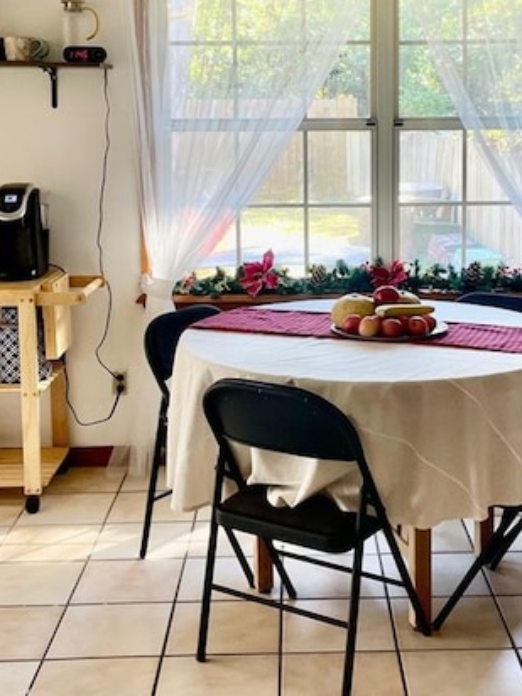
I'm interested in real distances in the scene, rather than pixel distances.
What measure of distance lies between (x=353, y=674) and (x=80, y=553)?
120cm

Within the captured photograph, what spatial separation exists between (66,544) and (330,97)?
2.06 metres

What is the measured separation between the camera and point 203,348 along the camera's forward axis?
9.82 feet

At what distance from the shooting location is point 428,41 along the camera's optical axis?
3.92 meters

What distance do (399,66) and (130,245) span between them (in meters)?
1.37

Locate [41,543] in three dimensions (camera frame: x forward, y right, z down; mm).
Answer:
(3666, -775, 680)

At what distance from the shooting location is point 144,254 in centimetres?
416

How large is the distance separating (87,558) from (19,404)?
1.04m

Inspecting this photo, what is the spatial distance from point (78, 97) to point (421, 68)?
1.44 metres

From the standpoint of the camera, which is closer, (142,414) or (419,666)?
(419,666)

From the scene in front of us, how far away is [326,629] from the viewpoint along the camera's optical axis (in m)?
3.01

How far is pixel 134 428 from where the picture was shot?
14.1ft

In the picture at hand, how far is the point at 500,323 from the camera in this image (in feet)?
10.8

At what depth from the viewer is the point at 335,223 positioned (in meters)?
4.23

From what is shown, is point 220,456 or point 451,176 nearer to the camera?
point 220,456

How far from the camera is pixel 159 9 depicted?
389 cm

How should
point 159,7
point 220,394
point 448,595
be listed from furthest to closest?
point 159,7, point 448,595, point 220,394

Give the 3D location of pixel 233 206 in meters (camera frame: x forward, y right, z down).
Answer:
(4.04, -0.11, -0.58)

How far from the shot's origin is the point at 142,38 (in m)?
3.91

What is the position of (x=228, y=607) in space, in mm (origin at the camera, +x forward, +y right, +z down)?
(3147, -94, 782)

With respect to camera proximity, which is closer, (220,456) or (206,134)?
(220,456)

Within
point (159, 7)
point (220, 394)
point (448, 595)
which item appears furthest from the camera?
point (159, 7)

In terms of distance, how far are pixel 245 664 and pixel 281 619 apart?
261 millimetres
